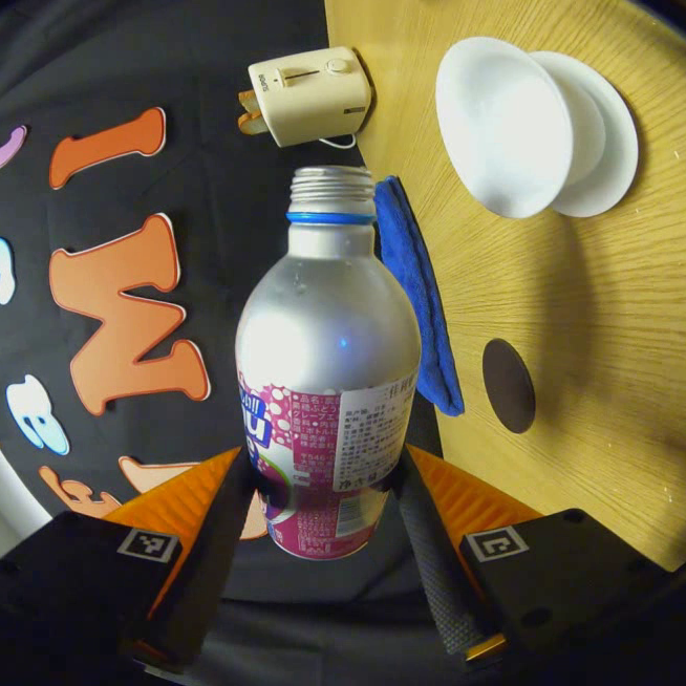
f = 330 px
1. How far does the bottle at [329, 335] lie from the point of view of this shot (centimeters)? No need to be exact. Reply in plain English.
The bottle at [329, 335] sits 9 centimeters from the camera.
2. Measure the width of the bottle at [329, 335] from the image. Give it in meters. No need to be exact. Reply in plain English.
To grasp the bottle at [329, 335], the gripper must open about 0.06 meters.
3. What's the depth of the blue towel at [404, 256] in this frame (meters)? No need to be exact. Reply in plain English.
The distance between the lens and the blue towel at [404, 256] is 0.41 meters.
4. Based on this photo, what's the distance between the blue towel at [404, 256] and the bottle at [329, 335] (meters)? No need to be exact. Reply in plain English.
distance from the blue towel at [404, 256] to the bottle at [329, 335] is roughly 0.35 meters
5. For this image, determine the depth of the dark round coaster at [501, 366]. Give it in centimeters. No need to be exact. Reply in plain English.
The camera is separated from the dark round coaster at [501, 366] by 26 centimeters.
